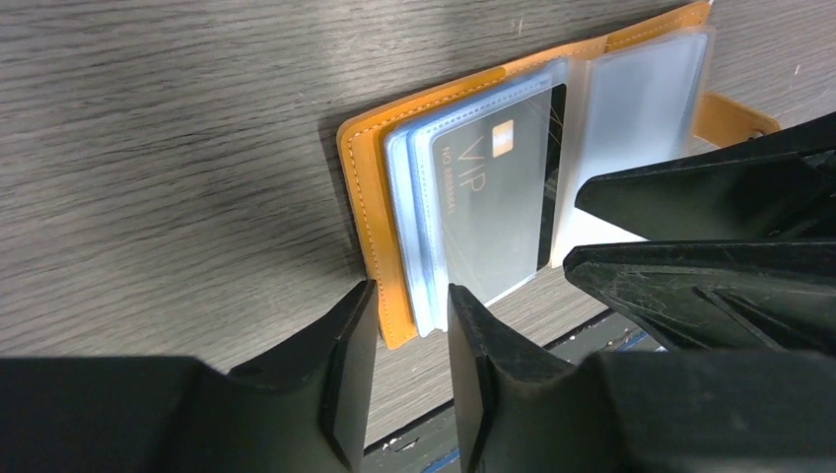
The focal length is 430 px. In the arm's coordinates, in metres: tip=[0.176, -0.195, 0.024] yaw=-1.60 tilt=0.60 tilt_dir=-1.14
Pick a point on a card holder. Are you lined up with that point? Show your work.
Card holder: at (361, 133)
Going straight down, the gripper lands at: (403, 284)
Error right in the picture ≈ -0.011 m
Error up in the picture ≈ 0.057 m
Picture right, in the arm's axes = (cos(yaw), sin(yaw)) = (cos(-1.60), sin(-1.60)) = (-0.029, -1.000)
Picture up, in the arm's axes = (-sin(yaw), cos(yaw)) = (1.000, -0.029)
Move = error right × picture right + error up × picture up = -0.011 × (-0.029, -1.000) + 0.057 × (1.000, -0.029) = (0.057, 0.009) m
Target = tip + move = (0.176, -0.195) + (0.057, 0.009) = (0.233, -0.186) m
Distance to move = √(0.057² + 0.009²) = 0.058 m
Lined up (within 0.02 m)? 0.058 ≥ 0.02, so no
